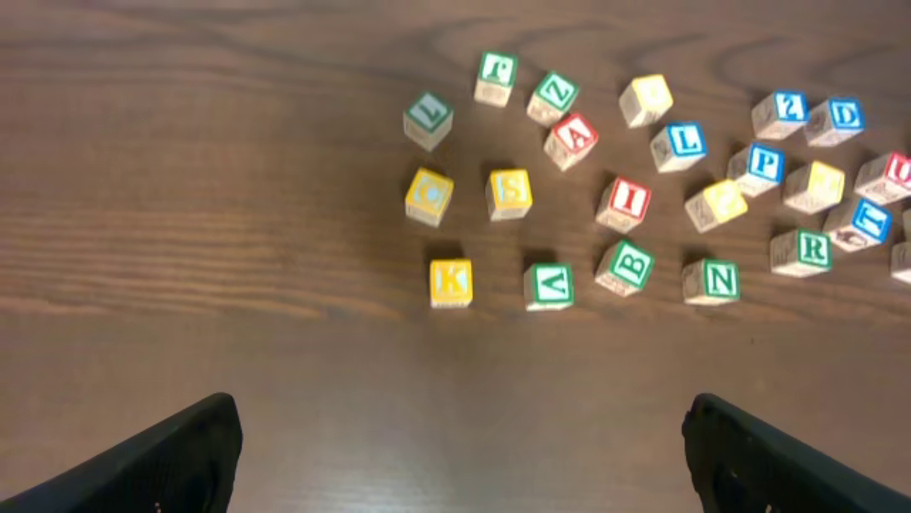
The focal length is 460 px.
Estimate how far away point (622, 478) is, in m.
0.346
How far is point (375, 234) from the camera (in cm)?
37.6
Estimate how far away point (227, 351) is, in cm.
34.3
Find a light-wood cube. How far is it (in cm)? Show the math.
Pixel: (716, 205)
Edge pixels: (706, 188), (723, 222)
Span in the image = √((723 - 706)² + (222 - 188)²) = 38 px
Real span ≈ 3.1 cm
Distance = focal length · real span / span in the image = 460 · 3.1 / 38 = 37.5 cm
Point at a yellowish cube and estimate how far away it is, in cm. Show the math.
Pixel: (429, 197)
Edge pixels: (408, 189), (447, 205)
Span in the image = √((447 - 408)² + (205 - 189)²) = 42 px
Real span ≈ 3.2 cm
Distance = focal length · real span / span in the image = 460 · 3.2 / 42 = 35.0 cm
